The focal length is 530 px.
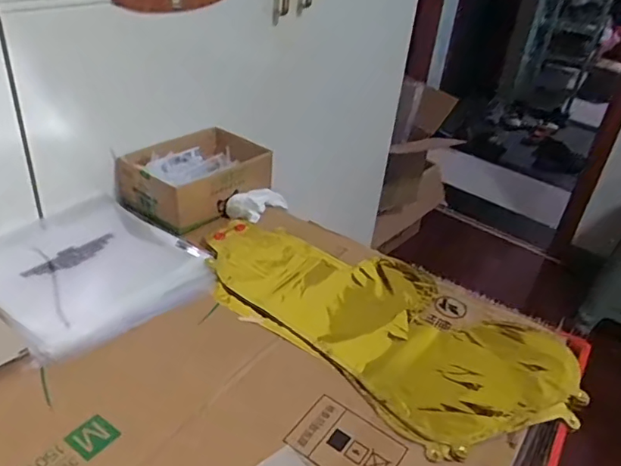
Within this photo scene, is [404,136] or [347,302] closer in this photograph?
[347,302]

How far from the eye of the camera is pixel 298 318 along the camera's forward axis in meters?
0.590

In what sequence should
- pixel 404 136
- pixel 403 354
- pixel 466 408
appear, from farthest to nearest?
pixel 404 136 → pixel 403 354 → pixel 466 408

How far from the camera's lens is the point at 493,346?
602 millimetres

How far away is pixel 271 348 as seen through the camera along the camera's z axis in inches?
21.83

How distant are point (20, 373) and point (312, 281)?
327mm

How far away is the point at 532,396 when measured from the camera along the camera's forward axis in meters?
0.544

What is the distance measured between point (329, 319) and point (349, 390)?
0.098 m

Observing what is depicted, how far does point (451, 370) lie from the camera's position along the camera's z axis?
0.554 meters

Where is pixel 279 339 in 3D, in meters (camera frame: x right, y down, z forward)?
(-0.033, 0.113, 0.566)

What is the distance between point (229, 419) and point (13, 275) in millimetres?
368

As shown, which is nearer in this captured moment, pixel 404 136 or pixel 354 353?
pixel 354 353

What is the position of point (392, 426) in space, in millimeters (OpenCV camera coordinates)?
(76, 179, 492)

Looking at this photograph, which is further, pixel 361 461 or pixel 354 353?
pixel 354 353

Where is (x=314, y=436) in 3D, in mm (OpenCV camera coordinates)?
(4, 181, 472)

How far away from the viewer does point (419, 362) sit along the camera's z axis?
0.554 m

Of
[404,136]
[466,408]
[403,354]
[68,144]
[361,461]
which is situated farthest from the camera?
[404,136]

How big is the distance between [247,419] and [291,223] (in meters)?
0.346

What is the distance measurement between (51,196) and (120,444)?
0.413m

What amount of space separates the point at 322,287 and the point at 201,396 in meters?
0.214

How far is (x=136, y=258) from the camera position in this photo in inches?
26.92

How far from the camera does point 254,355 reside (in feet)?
1.787

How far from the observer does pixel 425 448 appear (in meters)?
0.476
